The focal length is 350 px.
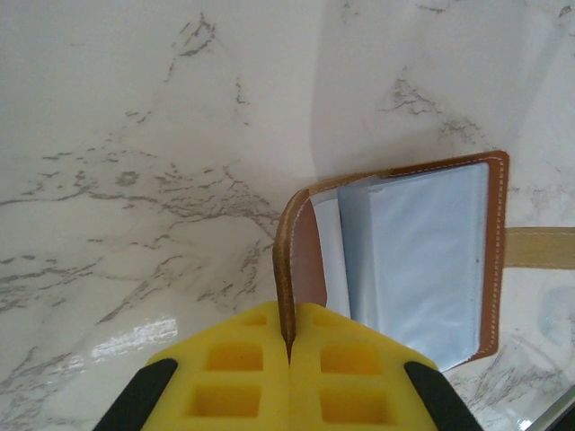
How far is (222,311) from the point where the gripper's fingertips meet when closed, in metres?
0.033

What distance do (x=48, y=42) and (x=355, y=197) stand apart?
98 mm

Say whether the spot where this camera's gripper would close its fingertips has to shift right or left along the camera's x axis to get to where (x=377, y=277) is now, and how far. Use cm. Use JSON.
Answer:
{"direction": "right", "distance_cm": 3.3}

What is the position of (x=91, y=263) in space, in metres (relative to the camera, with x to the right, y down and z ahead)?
(-0.053, 0.013, 0.095)

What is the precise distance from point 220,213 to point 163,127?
0.101 ft

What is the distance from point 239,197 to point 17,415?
84 millimetres

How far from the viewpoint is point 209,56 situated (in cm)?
10.2

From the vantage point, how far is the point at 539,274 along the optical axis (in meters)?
0.248

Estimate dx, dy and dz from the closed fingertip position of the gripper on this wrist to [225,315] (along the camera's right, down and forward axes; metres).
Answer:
(-0.022, 0.005, 0.025)

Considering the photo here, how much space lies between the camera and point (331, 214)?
13.0cm

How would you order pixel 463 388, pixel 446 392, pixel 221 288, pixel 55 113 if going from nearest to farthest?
1. pixel 446 392
2. pixel 55 113
3. pixel 221 288
4. pixel 463 388

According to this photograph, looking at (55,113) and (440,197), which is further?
(440,197)

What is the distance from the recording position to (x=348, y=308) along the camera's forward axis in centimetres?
14.0

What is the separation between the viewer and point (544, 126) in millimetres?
215

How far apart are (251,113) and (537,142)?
0.195 m

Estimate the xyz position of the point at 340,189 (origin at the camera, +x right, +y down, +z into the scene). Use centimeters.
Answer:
(2.0, -0.9, 13.0)

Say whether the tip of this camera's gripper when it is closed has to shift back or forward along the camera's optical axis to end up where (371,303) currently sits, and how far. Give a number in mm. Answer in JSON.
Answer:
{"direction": "forward", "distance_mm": 40}

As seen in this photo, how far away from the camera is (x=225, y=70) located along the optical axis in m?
0.105

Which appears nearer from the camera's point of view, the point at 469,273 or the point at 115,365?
the point at 115,365

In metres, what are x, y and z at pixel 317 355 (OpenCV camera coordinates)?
(0.006, 0.028, 0.069)

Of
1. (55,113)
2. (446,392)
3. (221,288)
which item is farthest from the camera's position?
(221,288)

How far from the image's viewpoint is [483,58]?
171 millimetres

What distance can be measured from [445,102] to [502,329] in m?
0.164

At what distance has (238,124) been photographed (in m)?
0.110

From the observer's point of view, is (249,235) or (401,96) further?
(401,96)

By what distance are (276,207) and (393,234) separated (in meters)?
0.045

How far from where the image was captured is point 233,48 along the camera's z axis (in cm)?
10.5
